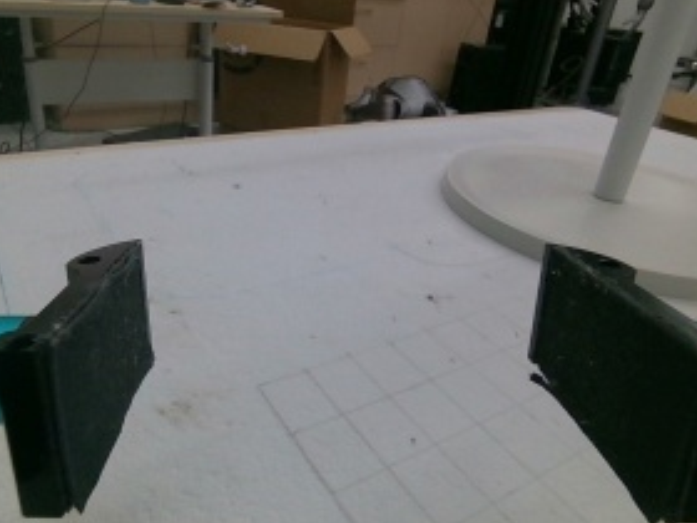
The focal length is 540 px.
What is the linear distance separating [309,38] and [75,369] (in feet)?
7.442

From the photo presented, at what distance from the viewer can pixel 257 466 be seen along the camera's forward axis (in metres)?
0.160

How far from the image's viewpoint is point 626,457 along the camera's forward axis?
0.278 ft

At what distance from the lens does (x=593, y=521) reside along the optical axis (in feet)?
0.532

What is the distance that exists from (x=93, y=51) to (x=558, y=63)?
2.879 m

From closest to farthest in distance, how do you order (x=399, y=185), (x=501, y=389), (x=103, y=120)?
1. (x=501, y=389)
2. (x=399, y=185)
3. (x=103, y=120)

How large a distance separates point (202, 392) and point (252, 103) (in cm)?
238.7

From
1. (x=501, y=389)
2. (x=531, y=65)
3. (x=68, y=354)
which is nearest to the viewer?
(x=68, y=354)

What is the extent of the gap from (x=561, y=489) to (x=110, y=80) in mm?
1965

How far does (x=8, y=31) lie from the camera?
6.669 ft

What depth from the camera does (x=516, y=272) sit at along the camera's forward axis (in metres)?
0.288

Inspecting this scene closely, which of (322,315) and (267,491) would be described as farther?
(322,315)

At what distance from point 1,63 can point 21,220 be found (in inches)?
92.42

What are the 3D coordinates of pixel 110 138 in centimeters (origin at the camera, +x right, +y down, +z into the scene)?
(-102.2, -53.0, 221.0)

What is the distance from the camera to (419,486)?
6.42 inches

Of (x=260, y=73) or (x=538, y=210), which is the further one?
(x=260, y=73)

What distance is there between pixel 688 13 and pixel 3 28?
97.13 inches

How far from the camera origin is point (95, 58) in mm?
1857

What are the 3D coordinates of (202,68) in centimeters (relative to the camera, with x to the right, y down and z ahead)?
(-52.0, -68.8, 186.4)

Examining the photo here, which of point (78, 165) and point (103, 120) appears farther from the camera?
point (103, 120)

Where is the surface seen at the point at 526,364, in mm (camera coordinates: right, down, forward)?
(69, 40, 221)

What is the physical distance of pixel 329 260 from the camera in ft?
0.904

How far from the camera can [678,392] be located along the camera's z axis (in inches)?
2.91
